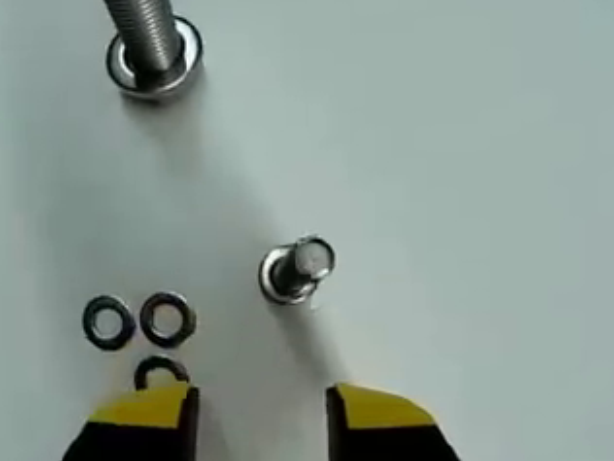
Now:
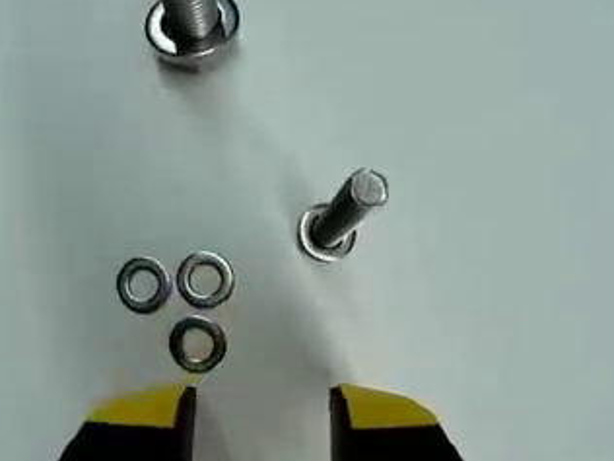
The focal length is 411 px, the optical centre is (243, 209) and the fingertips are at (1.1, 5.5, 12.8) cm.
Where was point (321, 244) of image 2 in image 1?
[281, 290]
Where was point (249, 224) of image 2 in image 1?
[213, 262]
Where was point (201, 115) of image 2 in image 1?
[166, 148]
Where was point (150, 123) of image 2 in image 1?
[113, 157]
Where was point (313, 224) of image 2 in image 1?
[274, 269]
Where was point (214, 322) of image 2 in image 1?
[177, 361]
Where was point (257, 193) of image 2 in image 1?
[222, 230]
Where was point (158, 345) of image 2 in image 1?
[124, 378]
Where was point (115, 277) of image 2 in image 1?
[81, 314]
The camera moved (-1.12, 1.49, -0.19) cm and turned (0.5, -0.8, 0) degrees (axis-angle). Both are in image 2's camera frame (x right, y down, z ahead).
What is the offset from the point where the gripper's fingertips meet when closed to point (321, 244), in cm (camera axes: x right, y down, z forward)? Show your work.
Same point in image 1: (281, 290)
Lens distortion: small
Corrected for the turn = (281, 290) rotated by (-0.5, 0.8, 0) degrees = (287, 294)
Parallax in y = 294 − 244 = 50 px
Pixels from centre = 294 − 209 = 85 px
Depth = (focal length × move down − pixels from centre × move ahead) / parallax = (411 × 1.49 − 85 × (-0.19)) / 50 = (612.39 − (-16.15)) / 50 = 628.54 / 50 = 12.6 cm
Right of the camera = (x − centre x) × depth / focal length = (321 − 243) × 12.6 / 411 = 2.4 cm
Down from the camera = (y − centre y) × depth / focal length = (244 − 209) × 12.6 / 411 = 1.1 cm
Offset = (right, down, depth) − fingertips = (2.4, 1.1, 12.6) − (1.1, 5.5, 12.8) = (1.3, -4.4, -0.2) cm
Between the fingers? no
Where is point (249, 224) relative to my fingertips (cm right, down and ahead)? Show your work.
Same point in image 1: (213, 262)
Lens distortion: small
Corrected for the turn = (213, 262) rotated by (-0.5, 0.8, 0) degrees = (219, 266)
Parallax in y = 266 − 224 = 42 px
Pixels from centre = 266 − 209 = 57 px
Depth = (focal length × move down − pixels from centre × move ahead) / parallax = (411 × 1.49 − 57 × (-0.19)) / 42 = (612.39 − (-10.83)) / 42 = 623.22 / 42 = 14.8 cm
Right of the camera = (x − centre x) × depth / focal length = (249 − 243) × 14.8 / 411 = 0.2 cm
Down from the camera = (y − centre y) × depth / focal length = (224 − 209) × 14.8 / 411 = 0.5 cm
Offset = (right, down, depth) − fingertips = (0.2, 0.5, 14.8) − (1.1, 5.5, 12.8) = (-0.9, -5.0, 2.0) cm
Between the fingers? no
